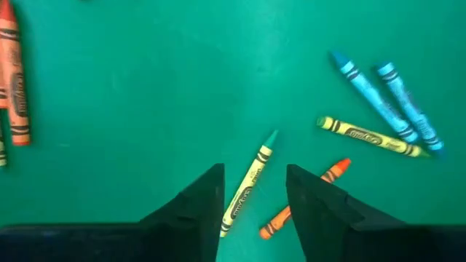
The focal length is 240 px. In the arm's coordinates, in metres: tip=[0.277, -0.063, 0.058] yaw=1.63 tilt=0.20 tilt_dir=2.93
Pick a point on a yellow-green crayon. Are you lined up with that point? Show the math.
Yellow-green crayon: pixel (247, 191)
Going straight down, the gripper lands at: (244, 145)
Offset right in the image ≈ 0.002 m
Offset up in the image ≈ -0.033 m
Image right, in the arm's axes = (cos(yaw), sin(yaw)) = (cos(1.63), sin(1.63)) = (-0.059, 0.998)
Image up, in the arm's axes = (-sin(yaw), cos(yaw)) = (-0.998, -0.059)
Move = offset right * image right + offset up * image up = 0.002 * (-0.059, 0.998) + (-0.033) * (-0.998, -0.059) = (0.033, 0.004) m
Goal = tip + move = (0.277, -0.063) + (0.033, 0.004) = (0.310, -0.059) m
Distance to move = sqrt(0.033^2 + 0.004^2) = 0.033 m
Lined up (within 0.02 m)? 0.033 >= 0.02, so no
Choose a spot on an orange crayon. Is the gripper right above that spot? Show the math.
Orange crayon: pixel (278, 220)
Going straight down, the gripper lands at: (244, 145)
Offset right in the image ≈ 0.026 m
Offset up in the image ≈ -0.059 m
Image right, in the arm's axes = (cos(yaw), sin(yaw)) = (cos(1.63), sin(1.63)) = (-0.059, 0.998)
Image up, in the arm's axes = (-sin(yaw), cos(yaw)) = (-0.998, -0.059)
Move = offset right * image right + offset up * image up = 0.026 * (-0.059, 0.998) + (-0.059) * (-0.998, -0.059) = (0.057, 0.029) m
Goal = tip + move = (0.277, -0.063) + (0.057, 0.029) = (0.334, -0.034) m
Distance to move = sqrt(0.057^2 + 0.029^2) = 0.064 m
Lined up (within 0.02 m)? 0.064 >= 0.02, so no
